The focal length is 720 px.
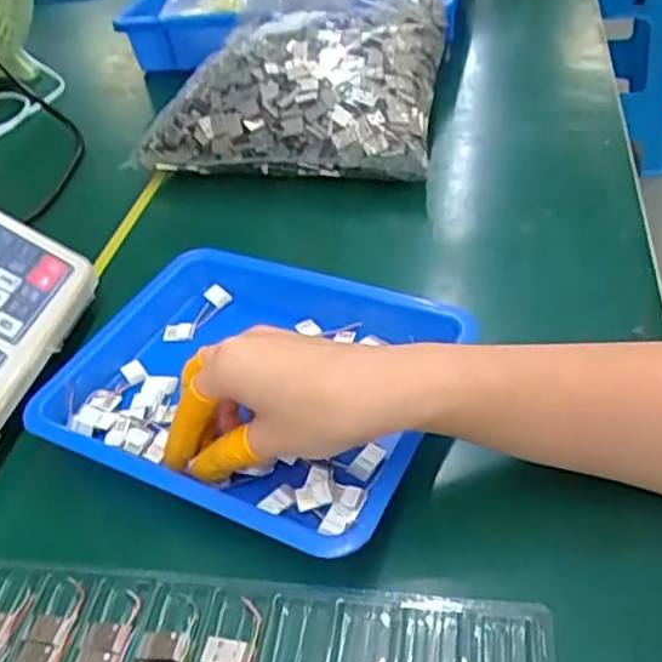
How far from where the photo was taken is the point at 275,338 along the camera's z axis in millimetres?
334

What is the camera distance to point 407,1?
61.8 cm

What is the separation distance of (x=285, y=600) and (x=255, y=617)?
1.5 centimetres

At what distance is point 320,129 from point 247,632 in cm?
36.4

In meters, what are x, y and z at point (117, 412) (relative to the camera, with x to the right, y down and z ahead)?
(-0.122, 0.047, 0.411)

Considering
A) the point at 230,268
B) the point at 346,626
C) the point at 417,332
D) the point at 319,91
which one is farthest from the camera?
the point at 319,91

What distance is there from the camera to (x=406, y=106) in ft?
1.80

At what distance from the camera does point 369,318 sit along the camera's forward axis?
439 millimetres

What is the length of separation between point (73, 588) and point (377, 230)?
0.35 metres

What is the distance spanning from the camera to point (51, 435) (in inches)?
15.19

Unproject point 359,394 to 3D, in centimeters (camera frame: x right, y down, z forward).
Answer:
(1.2, 2.8, 31.1)

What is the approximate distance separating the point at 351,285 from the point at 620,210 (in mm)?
206

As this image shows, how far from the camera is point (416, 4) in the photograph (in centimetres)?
62.2

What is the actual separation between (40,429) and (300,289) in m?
0.17

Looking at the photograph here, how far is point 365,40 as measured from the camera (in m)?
0.56

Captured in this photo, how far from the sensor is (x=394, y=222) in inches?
22.18

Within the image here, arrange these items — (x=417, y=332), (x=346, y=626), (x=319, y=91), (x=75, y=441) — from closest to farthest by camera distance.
1. (x=346, y=626)
2. (x=75, y=441)
3. (x=417, y=332)
4. (x=319, y=91)

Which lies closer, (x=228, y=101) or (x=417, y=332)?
(x=417, y=332)

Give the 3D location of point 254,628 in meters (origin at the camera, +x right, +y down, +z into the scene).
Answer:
(-0.034, 0.130, 0.314)

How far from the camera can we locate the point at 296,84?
54.5 centimetres

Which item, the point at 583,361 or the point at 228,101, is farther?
the point at 228,101

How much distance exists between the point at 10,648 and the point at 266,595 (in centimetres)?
11.5

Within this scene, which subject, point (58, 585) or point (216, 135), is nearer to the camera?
point (58, 585)
